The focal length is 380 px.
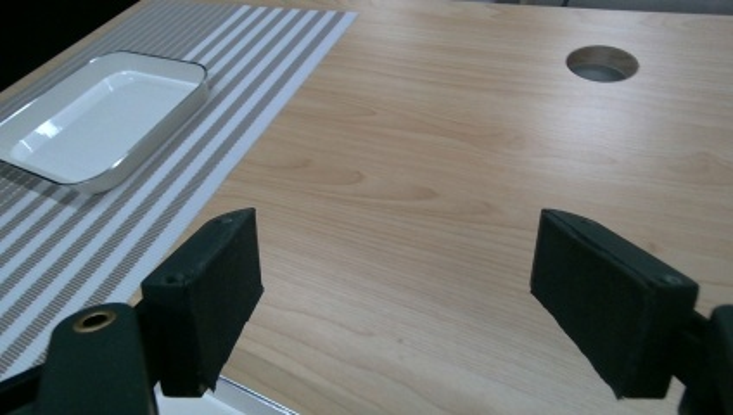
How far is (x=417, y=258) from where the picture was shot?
208 millimetres

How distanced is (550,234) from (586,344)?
24 mm

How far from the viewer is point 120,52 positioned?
1.204 ft

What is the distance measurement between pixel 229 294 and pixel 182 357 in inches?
0.58

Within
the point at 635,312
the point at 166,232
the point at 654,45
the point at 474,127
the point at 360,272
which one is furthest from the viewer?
the point at 654,45

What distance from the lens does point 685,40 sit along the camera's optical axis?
291 mm

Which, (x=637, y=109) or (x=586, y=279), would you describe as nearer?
(x=586, y=279)

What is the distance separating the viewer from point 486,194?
22.8 cm

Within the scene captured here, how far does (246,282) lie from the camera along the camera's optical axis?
8.7 cm

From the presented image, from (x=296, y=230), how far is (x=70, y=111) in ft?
0.93

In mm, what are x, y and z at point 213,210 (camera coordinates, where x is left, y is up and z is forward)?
(101, -2, 250)

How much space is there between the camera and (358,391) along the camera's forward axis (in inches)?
6.73

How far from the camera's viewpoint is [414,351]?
178 mm

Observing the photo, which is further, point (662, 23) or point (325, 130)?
point (662, 23)

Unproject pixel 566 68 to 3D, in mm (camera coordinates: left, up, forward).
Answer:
(-156, 108, 290)

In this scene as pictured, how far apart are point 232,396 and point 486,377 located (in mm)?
117

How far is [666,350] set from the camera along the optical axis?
64 millimetres

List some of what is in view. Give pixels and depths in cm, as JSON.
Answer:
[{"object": "mat", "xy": [104, 241], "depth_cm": 24.6}, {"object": "white tray", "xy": [99, 118], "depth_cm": 33.4}]
